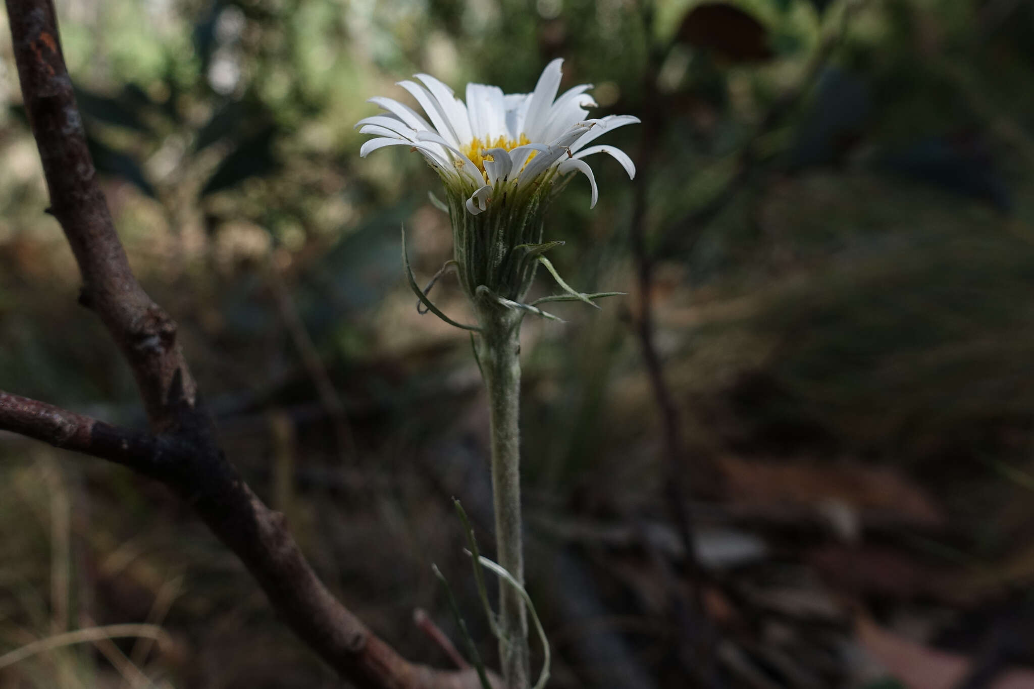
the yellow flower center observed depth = 15.8 centimetres.
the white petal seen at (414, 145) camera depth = 12.6 centimetres.
